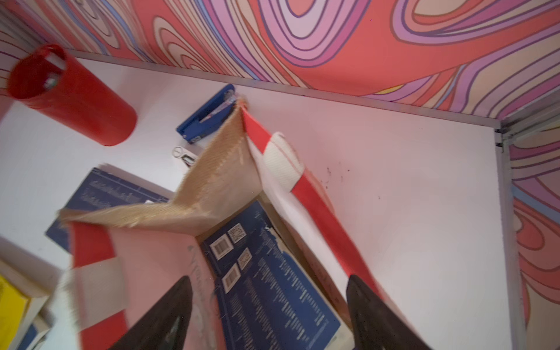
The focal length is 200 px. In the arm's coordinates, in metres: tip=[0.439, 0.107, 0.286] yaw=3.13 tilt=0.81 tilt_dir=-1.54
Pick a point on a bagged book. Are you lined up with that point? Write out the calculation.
Bagged book: at (273, 282)
Where the gripper would land if it went straight down: (277, 263)
Offset right in the image ≈ -0.006 m
Offset up in the image ≈ -0.021 m
Image right, in the arm's axes = (cos(yaw), sin(yaw)) = (cos(3.13), sin(3.13)) = (-1.000, 0.012)
Image up, in the arm's axes = (-sin(yaw), cos(yaw)) = (-0.012, -1.000)
Move = offset right · image right + offset up · image up = -0.006 · (-1.000, 0.012) + (-0.021) · (-0.012, -1.000) = (0.006, 0.021) m
Goal = tip + move = (0.439, 0.107) + (0.006, 0.021) = (0.445, 0.128) m
Length of the move = √(0.006² + 0.021²) = 0.022 m
Lined up (within 0.02 m)? 0.022 ≥ 0.02, so no
